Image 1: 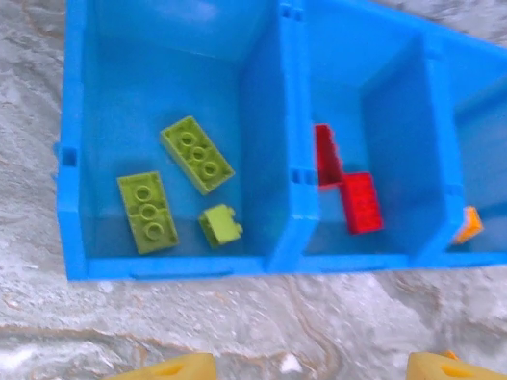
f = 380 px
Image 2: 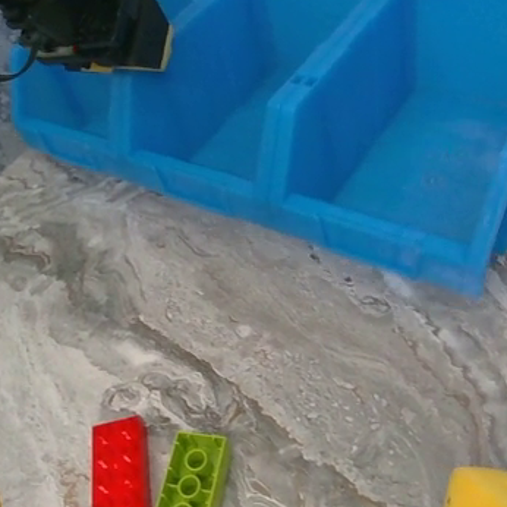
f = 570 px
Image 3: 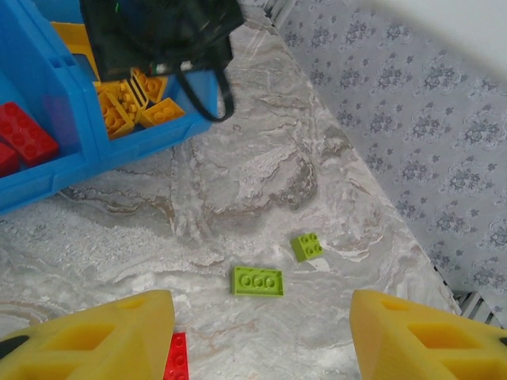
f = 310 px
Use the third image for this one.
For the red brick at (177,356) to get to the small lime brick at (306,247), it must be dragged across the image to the right.
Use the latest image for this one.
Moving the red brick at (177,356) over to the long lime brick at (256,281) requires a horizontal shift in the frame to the right.
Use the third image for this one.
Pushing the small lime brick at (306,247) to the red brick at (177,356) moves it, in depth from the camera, closer
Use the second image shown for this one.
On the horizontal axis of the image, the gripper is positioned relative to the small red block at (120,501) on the right.
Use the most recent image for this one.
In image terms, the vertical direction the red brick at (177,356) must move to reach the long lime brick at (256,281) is up.
